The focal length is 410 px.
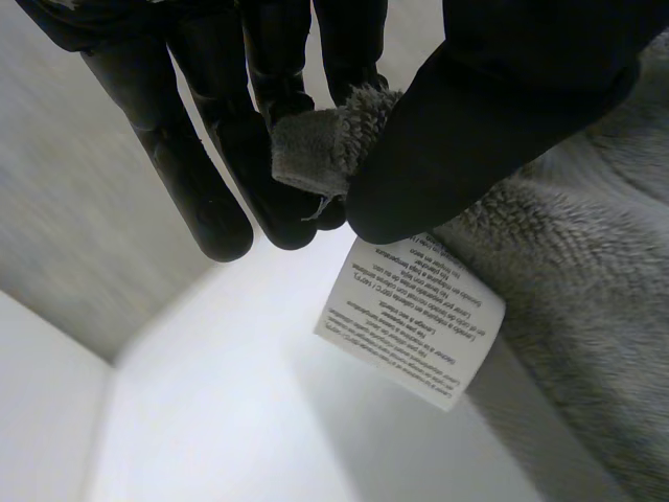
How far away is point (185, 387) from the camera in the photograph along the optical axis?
439mm

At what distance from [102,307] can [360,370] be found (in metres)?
0.466

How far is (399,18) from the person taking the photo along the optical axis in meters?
0.623

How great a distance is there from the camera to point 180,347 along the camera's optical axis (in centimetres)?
51.5

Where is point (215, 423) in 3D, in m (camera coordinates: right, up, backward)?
(-0.106, -0.150, -0.363)

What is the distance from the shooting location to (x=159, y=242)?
598mm

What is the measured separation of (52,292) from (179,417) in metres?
0.310

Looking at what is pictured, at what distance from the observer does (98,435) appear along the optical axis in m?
0.481

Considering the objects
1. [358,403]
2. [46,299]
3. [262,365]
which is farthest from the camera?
[46,299]

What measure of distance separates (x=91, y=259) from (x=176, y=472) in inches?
13.91

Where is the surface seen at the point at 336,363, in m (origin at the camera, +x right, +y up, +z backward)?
(0.000, -0.086, -0.324)

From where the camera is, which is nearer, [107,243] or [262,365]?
[262,365]

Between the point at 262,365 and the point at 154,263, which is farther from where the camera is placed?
the point at 154,263

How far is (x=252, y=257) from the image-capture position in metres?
0.584

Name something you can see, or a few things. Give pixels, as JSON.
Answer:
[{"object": "white printed label", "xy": [410, 319]}]

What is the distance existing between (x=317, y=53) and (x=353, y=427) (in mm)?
521

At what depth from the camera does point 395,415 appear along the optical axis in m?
0.258

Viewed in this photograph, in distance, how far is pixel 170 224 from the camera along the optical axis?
0.597 metres
